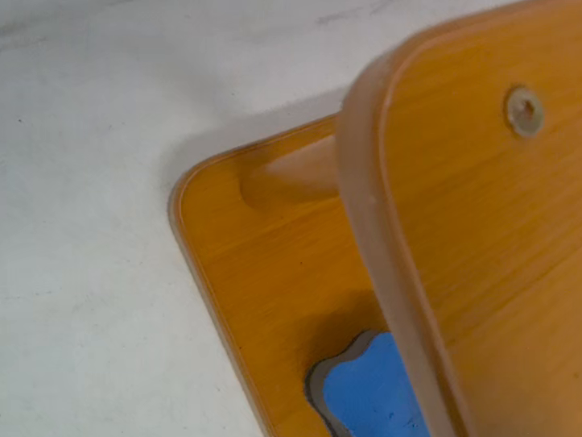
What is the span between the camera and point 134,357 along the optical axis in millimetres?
198

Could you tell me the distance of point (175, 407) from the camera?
20.2 centimetres

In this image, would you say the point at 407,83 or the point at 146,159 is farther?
the point at 146,159

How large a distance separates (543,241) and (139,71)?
0.159 meters

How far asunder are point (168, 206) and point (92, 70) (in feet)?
0.154

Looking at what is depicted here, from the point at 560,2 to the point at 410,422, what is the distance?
15.6 centimetres

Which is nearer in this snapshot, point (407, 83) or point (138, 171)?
point (407, 83)

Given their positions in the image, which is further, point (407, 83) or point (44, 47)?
point (44, 47)

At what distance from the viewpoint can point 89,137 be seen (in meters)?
0.198

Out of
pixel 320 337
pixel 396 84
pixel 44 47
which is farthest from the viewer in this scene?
pixel 320 337

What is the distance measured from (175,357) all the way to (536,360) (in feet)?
0.479

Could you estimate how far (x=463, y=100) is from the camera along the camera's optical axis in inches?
3.09

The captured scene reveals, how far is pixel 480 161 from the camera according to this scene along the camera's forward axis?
7.9cm

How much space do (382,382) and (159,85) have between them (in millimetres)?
127

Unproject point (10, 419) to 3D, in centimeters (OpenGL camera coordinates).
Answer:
(-8.0, -5.7, -18.5)

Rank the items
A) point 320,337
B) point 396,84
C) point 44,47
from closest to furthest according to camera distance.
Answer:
point 396,84 → point 44,47 → point 320,337

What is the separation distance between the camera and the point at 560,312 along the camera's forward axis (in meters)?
0.085

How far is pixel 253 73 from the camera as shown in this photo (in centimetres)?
21.9

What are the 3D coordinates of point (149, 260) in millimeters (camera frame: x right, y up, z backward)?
(-45, -14, -202)

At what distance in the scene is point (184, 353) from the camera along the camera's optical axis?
205 mm

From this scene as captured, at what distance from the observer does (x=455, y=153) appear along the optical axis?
0.078m

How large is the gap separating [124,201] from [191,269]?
0.030m

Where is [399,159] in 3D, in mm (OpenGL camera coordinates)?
(16, 8, -74)
